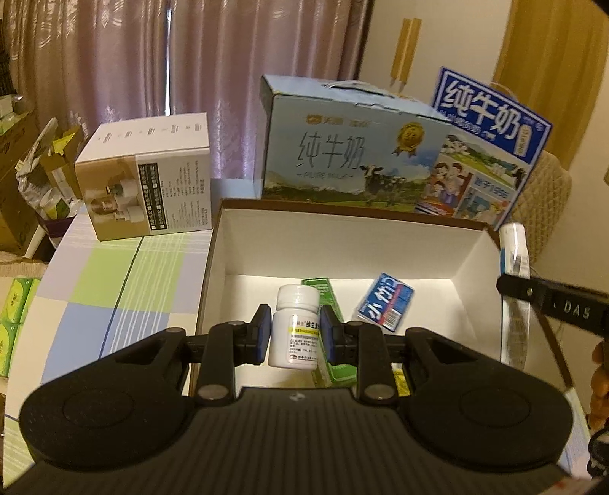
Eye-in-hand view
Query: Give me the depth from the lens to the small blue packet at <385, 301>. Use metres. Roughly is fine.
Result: The small blue packet at <385, 301> sits about 0.31 metres away.
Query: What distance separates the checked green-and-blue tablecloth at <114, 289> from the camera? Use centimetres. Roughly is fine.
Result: The checked green-and-blue tablecloth at <114, 289> sits about 30 centimetres away.
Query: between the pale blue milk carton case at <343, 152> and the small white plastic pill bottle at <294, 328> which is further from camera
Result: It would be the pale blue milk carton case.
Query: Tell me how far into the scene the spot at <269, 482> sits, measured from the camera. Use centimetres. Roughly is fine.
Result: I'd say 4 centimetres.
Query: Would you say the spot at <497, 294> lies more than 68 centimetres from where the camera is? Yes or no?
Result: No.
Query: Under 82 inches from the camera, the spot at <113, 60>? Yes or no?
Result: Yes.
